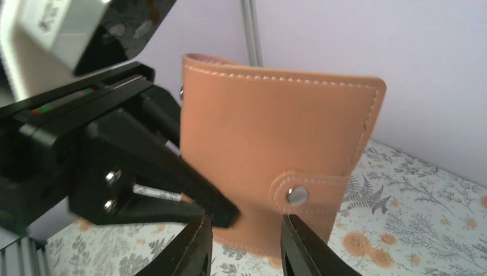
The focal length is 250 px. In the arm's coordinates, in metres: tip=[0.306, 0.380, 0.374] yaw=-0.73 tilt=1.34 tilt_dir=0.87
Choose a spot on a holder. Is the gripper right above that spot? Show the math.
Holder: at (276, 132)
Spot straight below the gripper: below the image
Offset right in the image: about 0.014 m
Offset up in the image: about 0.026 m
Image right, in the arm's axes = (cos(yaw), sin(yaw)) = (cos(-0.73), sin(-0.73)) = (0.745, -0.667)
Image up, in the arm's axes = (-sin(yaw), cos(yaw)) = (0.667, 0.745)
Move = offset right * image right + offset up * image up = 0.014 * (0.745, -0.667) + 0.026 * (0.667, 0.745) = (0.028, 0.010) m
New position = tip + move = (0.306, 0.380) + (0.028, 0.010) = (0.334, 0.390) m
Distance to move = sqrt(0.028^2 + 0.010^2) = 0.030 m
Lined up (within 0.02 m)? 0.030 >= 0.02, so no
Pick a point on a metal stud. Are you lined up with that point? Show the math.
Metal stud: at (296, 196)
Spot straight below the gripper: below the image
Offset right in the image: about 0.020 m
Offset up in the image: about 0.017 m
Image right, in the arm's axes = (cos(yaw), sin(yaw)) = (cos(-0.73), sin(-0.73)) = (0.745, -0.667)
Image up, in the arm's axes = (-sin(yaw), cos(yaw)) = (0.667, 0.745)
Move = offset right * image right + offset up * image up = 0.020 * (0.745, -0.667) + 0.017 * (0.667, 0.745) = (0.026, -0.001) m
New position = tip + move = (0.306, 0.380) + (0.026, -0.001) = (0.332, 0.379) m
Distance to move = sqrt(0.026^2 + (-0.001)^2) = 0.026 m
Lined up (within 0.02 m)? 0.026 >= 0.02, so no
